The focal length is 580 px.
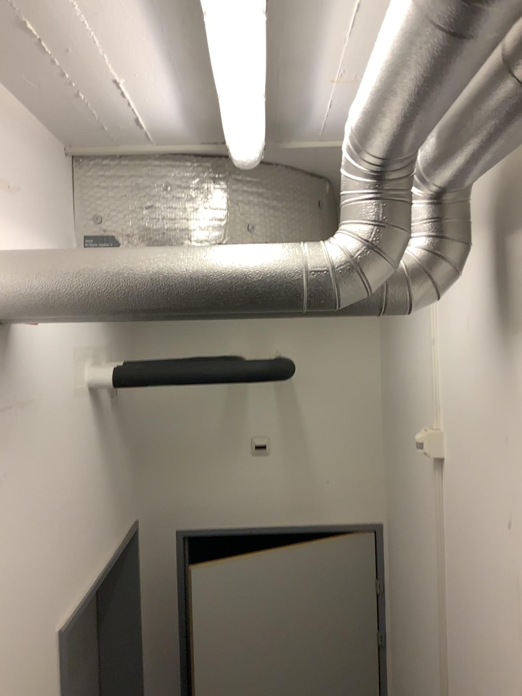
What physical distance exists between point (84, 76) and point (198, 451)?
6.01 ft

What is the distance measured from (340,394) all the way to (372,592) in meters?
0.96

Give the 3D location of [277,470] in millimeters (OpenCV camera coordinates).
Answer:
(84, 628, 2783)

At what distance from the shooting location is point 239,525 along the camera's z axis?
278cm

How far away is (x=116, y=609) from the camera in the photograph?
102 inches

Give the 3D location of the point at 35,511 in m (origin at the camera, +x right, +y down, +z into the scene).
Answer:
(-0.60, 0.46, 1.53)

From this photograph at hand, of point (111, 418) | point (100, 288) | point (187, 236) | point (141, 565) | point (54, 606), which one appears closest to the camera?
point (100, 288)

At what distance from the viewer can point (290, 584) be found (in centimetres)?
258

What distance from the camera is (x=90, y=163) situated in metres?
1.95

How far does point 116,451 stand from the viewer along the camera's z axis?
2.44 meters

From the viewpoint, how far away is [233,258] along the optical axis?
118cm

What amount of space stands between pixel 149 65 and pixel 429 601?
1880 millimetres

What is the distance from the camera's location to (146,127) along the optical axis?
1.68m

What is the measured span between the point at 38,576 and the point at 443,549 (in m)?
1.20

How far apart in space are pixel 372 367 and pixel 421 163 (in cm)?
170

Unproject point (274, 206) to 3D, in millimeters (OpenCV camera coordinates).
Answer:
(54, -492, 2119)

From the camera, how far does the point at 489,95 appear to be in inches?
33.9

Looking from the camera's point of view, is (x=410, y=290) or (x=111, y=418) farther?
(x=111, y=418)

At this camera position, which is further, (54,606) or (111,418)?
(111,418)

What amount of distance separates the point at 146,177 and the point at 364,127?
3.76 feet

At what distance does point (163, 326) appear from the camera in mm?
2750

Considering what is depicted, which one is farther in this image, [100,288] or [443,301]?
[443,301]

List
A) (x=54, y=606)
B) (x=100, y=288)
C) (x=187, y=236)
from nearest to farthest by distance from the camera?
1. (x=100, y=288)
2. (x=54, y=606)
3. (x=187, y=236)
